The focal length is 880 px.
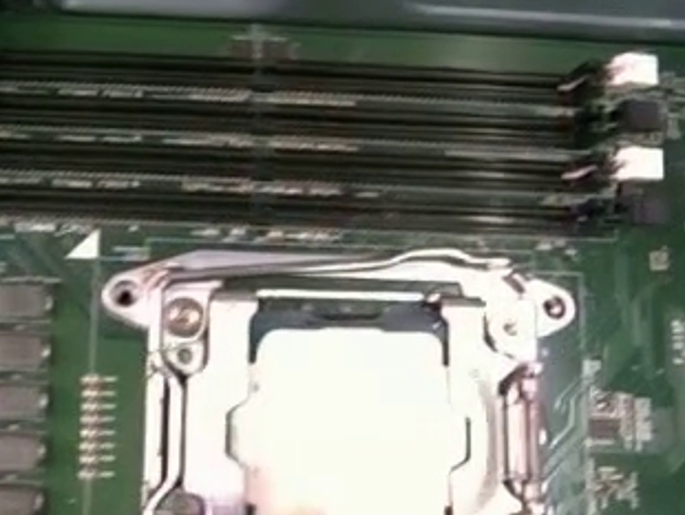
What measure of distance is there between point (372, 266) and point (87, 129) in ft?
0.228

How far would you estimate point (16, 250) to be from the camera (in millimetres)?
182

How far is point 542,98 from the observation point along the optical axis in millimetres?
208

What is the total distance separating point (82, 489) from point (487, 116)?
0.121 m

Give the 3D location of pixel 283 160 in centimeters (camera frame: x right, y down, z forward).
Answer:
(-1.3, -2.2, 19.5)

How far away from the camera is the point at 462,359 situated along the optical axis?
7.57 inches

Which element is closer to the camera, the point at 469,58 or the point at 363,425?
the point at 363,425

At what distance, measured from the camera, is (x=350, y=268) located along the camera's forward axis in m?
0.194

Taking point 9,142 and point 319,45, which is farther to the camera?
point 319,45

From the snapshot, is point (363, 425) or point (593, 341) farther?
point (593, 341)

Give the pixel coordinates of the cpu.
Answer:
(348, 438)

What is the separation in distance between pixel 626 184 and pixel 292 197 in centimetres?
7.1

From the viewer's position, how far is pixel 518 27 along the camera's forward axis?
21.0 cm

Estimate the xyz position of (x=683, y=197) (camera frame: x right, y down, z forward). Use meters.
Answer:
(0.078, -0.014, 0.217)

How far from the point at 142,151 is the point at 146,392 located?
0.052 m

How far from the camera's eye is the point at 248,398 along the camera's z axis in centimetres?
18.2

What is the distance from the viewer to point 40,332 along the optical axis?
6.96 inches

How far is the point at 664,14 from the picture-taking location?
0.687ft
